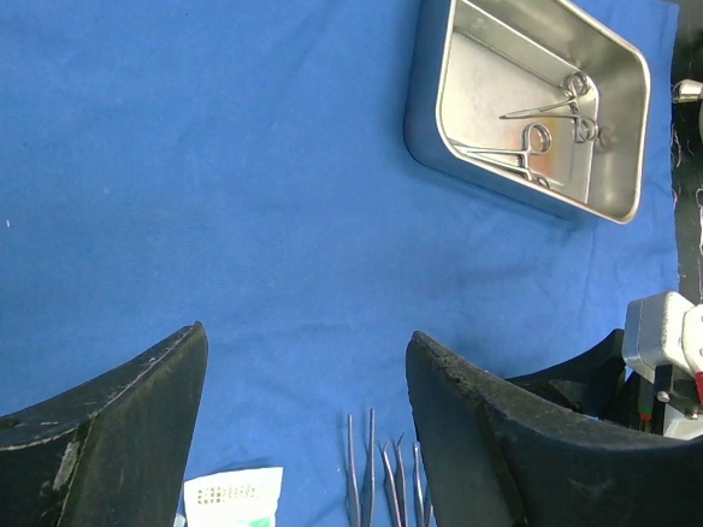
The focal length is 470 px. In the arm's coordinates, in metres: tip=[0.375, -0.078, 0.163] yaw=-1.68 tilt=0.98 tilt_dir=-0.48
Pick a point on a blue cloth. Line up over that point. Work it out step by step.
Blue cloth: pixel (161, 158)
Where the gripper would land: (189, 317)
Offset right in the image ≈ -0.017 m
Offset up in the image ≈ 0.091 m
Image right, in the arm's axes = (cos(yaw), sin(yaw)) = (cos(-1.68), sin(-1.68)) = (-0.109, -0.994)
Image up, in the arm's axes = (-sin(yaw), cos(yaw)) = (0.994, -0.109)
Move = offset right × image right + offset up × image up = -0.017 × (-0.109, -0.994) + 0.091 × (0.994, -0.109) = (0.092, 0.007) m
New position = tip + move = (0.375, -0.078) + (0.092, 0.007) = (0.467, -0.071) m
Length of the move = √(0.092² + 0.007²) = 0.092 m
Lined up to begin with (within 0.02 m)? 0.092 ≥ 0.02, so no
